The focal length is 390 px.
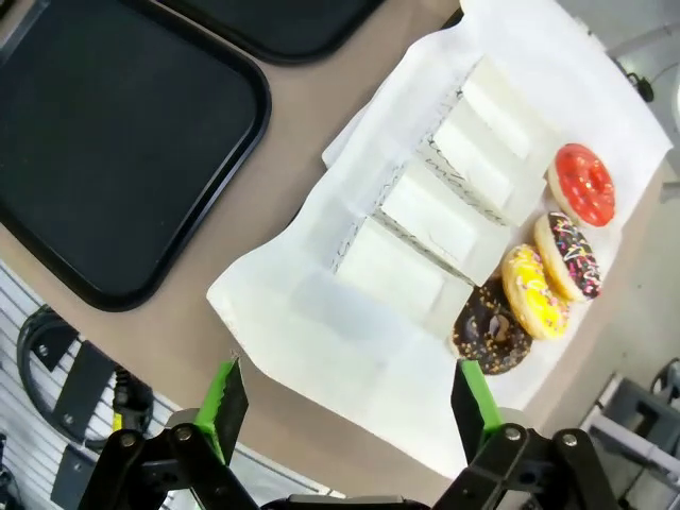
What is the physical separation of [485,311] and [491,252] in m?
0.046

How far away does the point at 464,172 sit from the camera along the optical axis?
0.262m

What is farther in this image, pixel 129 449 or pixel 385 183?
pixel 385 183

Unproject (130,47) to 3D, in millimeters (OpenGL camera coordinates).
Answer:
(-158, 171, -238)

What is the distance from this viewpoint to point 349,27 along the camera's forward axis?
10.19 inches

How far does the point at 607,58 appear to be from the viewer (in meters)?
0.294

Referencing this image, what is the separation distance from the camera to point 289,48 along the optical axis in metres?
0.258

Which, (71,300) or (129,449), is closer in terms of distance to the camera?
(129,449)

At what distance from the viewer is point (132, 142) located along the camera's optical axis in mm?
247

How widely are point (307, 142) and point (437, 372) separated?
0.201 m

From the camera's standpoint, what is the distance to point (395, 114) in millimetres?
250

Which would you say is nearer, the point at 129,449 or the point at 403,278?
the point at 129,449

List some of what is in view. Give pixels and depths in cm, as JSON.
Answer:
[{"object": "white paper", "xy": [319, 319], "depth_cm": 26.0}, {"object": "chocolate donut", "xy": [491, 329], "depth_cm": 27.9}, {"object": "boxes", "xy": [425, 211], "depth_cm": 25.6}]

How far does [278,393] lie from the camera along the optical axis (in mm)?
284

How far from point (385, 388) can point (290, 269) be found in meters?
0.121

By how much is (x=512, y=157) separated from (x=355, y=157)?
12.6 cm

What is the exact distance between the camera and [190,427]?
97 millimetres

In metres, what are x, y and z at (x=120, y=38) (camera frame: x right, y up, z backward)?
(-0.168, 0.180, -0.235)
